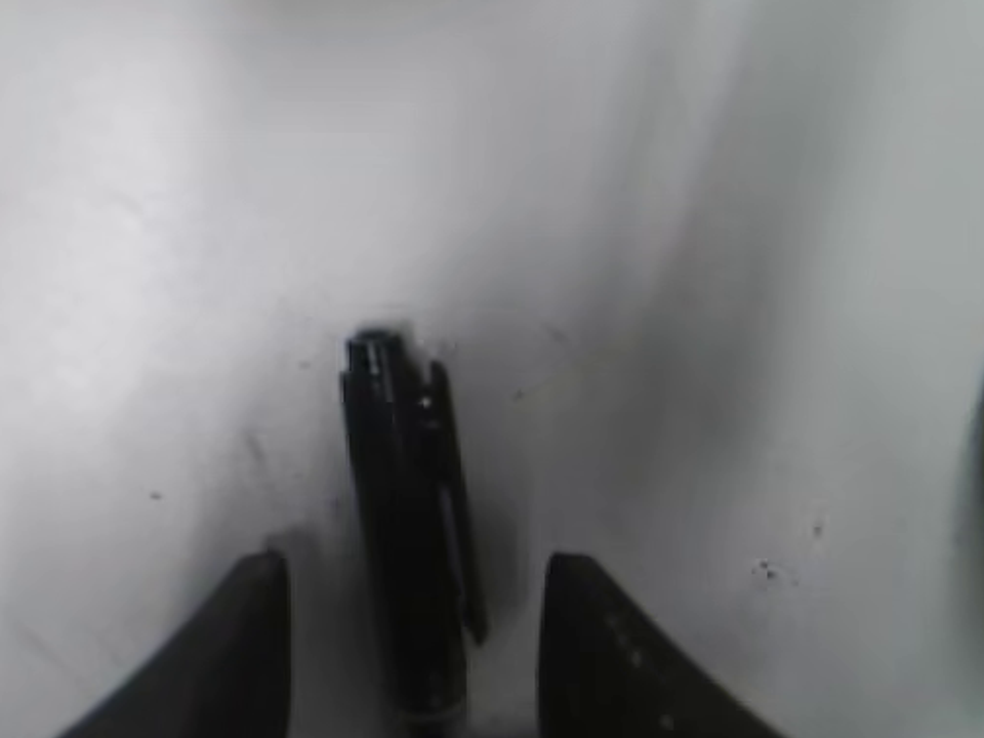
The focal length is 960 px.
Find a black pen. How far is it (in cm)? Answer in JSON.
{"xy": [399, 412], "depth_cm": 13.4}
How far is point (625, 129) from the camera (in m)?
0.134
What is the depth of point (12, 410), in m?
0.135
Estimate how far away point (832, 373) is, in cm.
14.2
